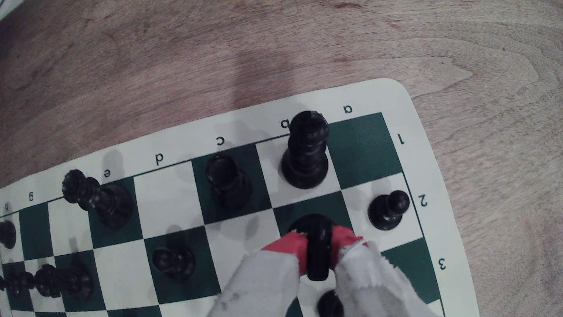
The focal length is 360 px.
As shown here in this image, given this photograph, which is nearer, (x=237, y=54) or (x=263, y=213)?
(x=263, y=213)

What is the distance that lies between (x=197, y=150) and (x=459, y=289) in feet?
0.551

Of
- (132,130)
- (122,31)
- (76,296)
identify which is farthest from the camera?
(122,31)

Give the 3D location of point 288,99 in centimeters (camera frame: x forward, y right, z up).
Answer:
(20.6, -0.4, 3.8)

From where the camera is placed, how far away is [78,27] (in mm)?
229

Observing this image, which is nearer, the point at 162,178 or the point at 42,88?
the point at 162,178

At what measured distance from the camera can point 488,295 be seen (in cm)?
17.3

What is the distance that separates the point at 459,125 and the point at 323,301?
13.4 cm

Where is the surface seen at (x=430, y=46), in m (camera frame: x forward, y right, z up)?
(0.223, 0.093, 0.083)

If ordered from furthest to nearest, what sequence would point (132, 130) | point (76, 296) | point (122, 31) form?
point (122, 31), point (132, 130), point (76, 296)

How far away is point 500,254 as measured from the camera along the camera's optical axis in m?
0.181

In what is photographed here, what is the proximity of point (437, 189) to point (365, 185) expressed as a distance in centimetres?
4.3

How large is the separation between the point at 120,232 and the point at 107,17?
17.4cm

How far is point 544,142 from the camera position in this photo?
205 mm

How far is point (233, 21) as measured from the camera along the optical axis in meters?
0.225

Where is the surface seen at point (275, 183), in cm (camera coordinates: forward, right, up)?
(19.1, -1.1, -0.9)

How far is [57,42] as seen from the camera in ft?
0.742

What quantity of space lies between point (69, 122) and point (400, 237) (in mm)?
224

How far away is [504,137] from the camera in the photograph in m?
0.204

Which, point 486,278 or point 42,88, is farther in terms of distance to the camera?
point 42,88

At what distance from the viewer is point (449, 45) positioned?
8.86 inches

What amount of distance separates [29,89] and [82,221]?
140mm

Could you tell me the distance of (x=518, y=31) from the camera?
9.33 inches
